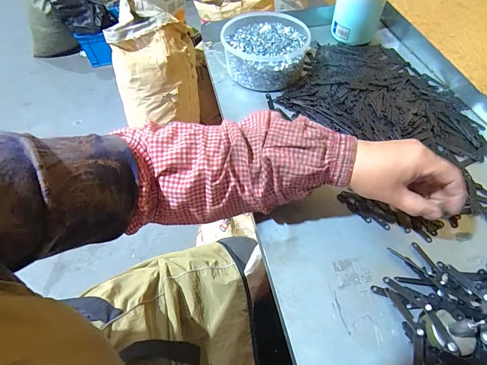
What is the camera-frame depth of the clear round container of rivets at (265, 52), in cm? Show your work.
Opposite edges: (220, 40), (311, 40)
Actual span parallel to the image plane ≈ 16.4 cm
Span in the image = 311 − 220 = 91 px
Focal length ≈ 290 px
Distance = focal length × actual span / span in the image = 290 × 16.4 / 91 = 52.3 cm
